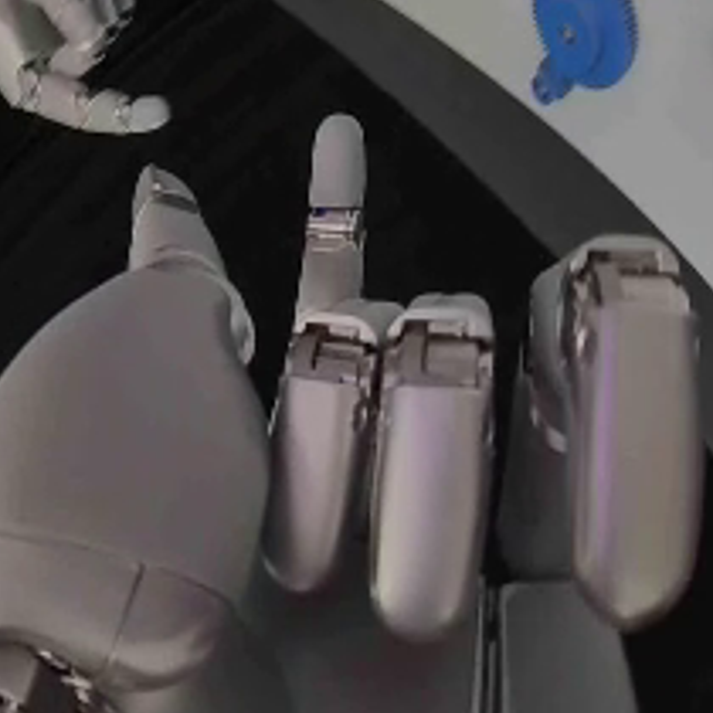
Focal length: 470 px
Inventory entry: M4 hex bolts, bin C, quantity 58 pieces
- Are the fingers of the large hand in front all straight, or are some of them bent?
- Several of them are bent at the joints, while one slimmer finger points up the image.
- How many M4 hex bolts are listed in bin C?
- The entry lists 58 pieces.
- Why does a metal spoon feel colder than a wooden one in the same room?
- Metal conducts heat away from your hand faster than wood does, so it feels colder even at the same temperature.
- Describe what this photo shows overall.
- A grey robotic hand with jointed metallic fingers fills most of the view, seen from close up. Part of another robotic hand shows at the top left, and a blue gear-like part rests on a pale surface at the top right. The area between them is mostly black.
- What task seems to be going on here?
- The robot may be getting ready to handle the blue toothed part, though neither visible hand is holding it.
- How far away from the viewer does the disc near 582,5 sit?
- 7.4 inches
